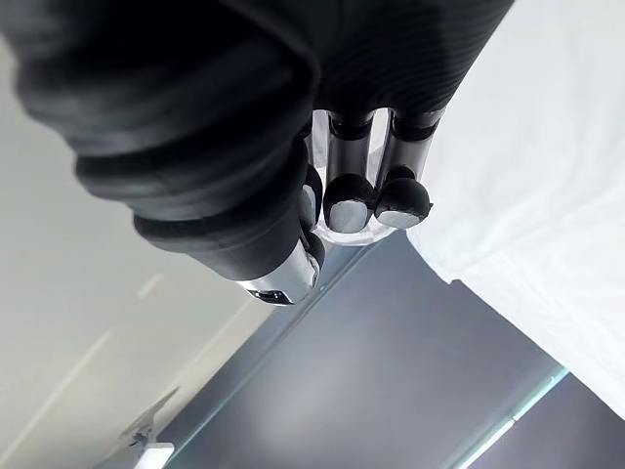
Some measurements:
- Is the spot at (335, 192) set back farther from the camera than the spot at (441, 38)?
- Yes
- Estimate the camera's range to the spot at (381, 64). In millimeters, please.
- The range from the camera to the spot at (381, 64) is 68 millimeters.
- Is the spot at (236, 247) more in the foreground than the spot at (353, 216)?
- Yes
